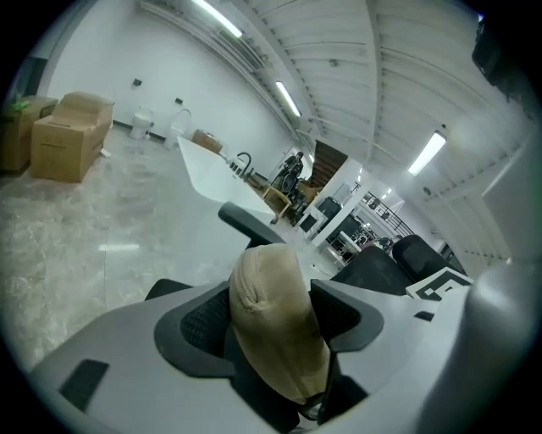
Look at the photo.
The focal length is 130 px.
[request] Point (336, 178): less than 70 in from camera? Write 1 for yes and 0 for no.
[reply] 0
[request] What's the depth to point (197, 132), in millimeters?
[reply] Depth: 2685 mm.
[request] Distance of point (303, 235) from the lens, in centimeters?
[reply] 326.7 cm or so.
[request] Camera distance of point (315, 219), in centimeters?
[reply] It's roughly 311.9 cm from the lens.
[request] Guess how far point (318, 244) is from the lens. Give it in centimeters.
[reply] It's about 339.8 cm away.
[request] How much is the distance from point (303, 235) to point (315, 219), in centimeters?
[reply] 50.5 cm
